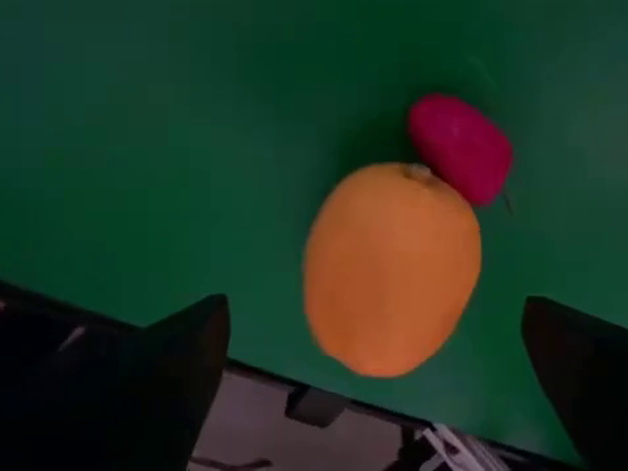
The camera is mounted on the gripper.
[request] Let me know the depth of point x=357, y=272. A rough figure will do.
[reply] 13 cm
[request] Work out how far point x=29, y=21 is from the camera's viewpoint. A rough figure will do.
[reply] 14 cm
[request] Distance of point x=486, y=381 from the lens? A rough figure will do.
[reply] 23 cm
